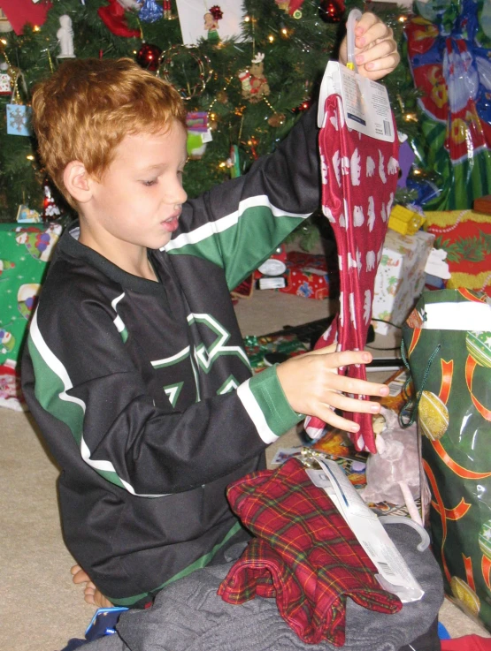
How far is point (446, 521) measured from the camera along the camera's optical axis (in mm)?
1080

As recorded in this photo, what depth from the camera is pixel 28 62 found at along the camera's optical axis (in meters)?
1.86

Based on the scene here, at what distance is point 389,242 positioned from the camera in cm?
210

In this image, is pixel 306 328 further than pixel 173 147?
Yes

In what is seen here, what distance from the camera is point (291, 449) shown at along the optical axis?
1.52 m

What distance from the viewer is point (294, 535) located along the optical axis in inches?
36.8

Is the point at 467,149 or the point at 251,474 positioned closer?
the point at 251,474

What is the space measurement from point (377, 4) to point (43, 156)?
1587 mm

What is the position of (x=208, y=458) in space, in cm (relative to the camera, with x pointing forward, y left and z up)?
(82, 4, -16)

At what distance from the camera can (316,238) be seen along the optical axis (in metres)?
2.12

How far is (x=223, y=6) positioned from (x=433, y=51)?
100 cm

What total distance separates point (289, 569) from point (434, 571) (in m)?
0.24

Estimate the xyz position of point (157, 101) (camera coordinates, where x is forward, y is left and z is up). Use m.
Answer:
(0.99, 0.12, 0.32)

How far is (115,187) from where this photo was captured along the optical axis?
0.97m

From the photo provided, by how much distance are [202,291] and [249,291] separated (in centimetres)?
115

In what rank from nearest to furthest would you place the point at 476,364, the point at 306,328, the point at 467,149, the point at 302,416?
the point at 302,416 < the point at 476,364 < the point at 306,328 < the point at 467,149

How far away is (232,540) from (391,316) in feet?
3.64

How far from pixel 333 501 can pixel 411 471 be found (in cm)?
25

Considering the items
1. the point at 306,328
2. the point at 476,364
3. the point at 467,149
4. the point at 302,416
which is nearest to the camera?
the point at 302,416

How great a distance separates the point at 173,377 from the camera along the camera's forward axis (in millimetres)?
1082

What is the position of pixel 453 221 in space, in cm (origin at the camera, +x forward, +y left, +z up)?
(228, -68, 34)

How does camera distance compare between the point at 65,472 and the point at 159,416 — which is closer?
the point at 159,416

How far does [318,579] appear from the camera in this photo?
88cm
